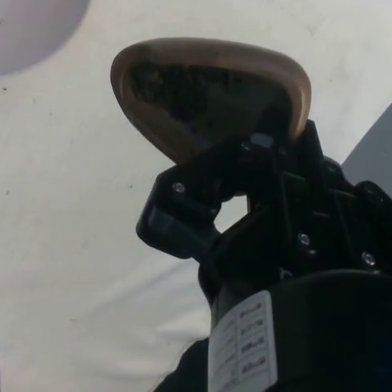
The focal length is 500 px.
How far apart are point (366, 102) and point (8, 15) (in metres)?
0.496

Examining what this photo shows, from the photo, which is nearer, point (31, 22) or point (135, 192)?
point (31, 22)

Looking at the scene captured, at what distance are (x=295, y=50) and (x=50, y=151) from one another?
266 millimetres

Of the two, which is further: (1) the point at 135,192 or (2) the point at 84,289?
(2) the point at 84,289

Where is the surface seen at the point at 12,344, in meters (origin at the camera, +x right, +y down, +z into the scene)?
(-0.229, 0.186, 0.641)

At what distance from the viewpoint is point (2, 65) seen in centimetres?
30.7

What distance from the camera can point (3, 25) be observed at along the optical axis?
0.316 metres

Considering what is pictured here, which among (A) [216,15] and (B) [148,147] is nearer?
(A) [216,15]

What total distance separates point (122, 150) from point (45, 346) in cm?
34.7

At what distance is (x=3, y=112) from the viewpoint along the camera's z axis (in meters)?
0.390

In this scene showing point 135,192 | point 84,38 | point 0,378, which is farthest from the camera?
point 0,378

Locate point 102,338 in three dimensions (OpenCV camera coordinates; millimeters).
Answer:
(-141, 216, 766)

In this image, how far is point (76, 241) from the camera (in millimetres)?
557

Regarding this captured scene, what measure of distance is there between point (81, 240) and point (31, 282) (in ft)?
0.240

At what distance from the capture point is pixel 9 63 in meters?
0.308

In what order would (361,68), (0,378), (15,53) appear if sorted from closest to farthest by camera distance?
(15,53) < (361,68) < (0,378)

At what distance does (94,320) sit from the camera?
0.712m

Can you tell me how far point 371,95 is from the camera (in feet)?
2.184

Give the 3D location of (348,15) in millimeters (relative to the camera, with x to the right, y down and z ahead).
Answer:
(160, -189, 521)

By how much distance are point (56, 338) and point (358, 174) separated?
0.996 metres

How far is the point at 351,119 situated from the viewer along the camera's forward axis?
68.4 cm

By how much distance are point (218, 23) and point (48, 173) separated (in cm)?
20.1

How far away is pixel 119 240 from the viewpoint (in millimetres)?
599
